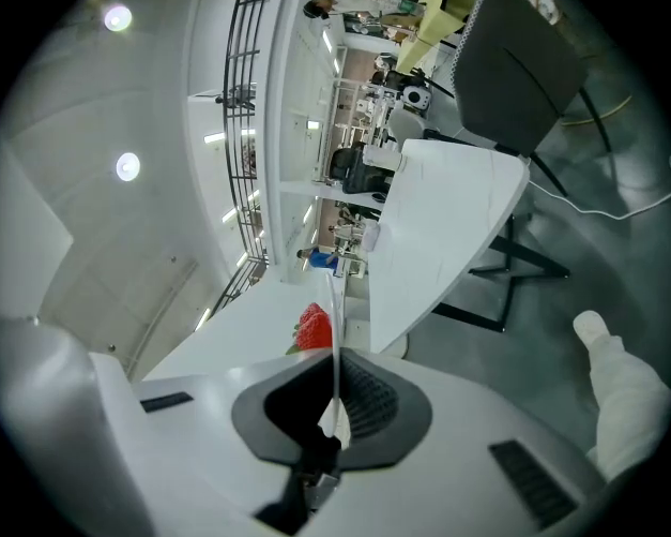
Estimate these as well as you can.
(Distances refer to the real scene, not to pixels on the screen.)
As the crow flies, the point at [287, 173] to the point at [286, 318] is 324 cm.
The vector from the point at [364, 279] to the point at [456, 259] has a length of 205 cm.
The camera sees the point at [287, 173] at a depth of 341 cm.
